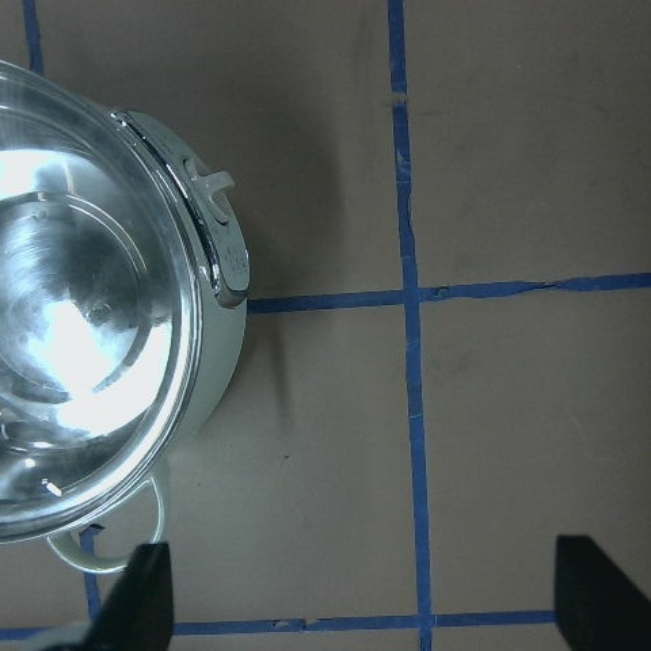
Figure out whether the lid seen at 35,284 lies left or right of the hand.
left

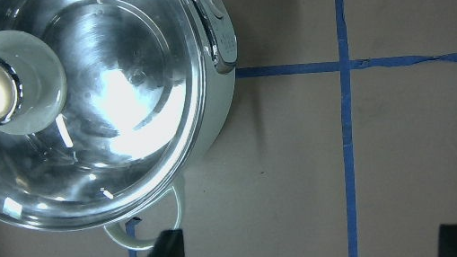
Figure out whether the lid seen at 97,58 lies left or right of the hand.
left

